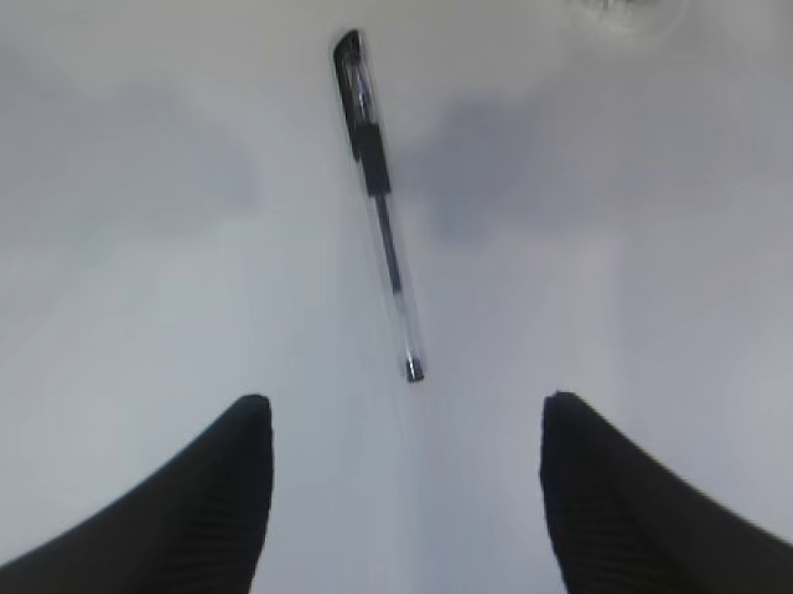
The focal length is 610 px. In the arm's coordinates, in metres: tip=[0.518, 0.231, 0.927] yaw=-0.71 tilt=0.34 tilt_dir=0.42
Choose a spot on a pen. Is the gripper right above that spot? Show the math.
Pen: at (356, 89)
Spot straight below the gripper: (352, 327)
Error right in the picture ≈ 0.001 m
Error up in the picture ≈ 0.103 m
Picture right, in the arm's axes = (cos(yaw), sin(yaw)) = (cos(-0.71), sin(-0.71)) = (0.758, -0.652)
Picture up, in the arm's axes = (-sin(yaw), cos(yaw)) = (0.652, 0.758)
Move = error right * picture right + error up * picture up = 0.001 * (0.758, -0.652) + 0.103 * (0.652, 0.758) = (0.068, 0.077) m
Goal = tip + move = (0.518, 0.231) + (0.068, 0.077) = (0.586, 0.308) m
Distance to move = sqrt(0.068^2 + 0.077^2) = 0.103 m
Lined up (within 0.02 m)? 0.103 >= 0.02, so no
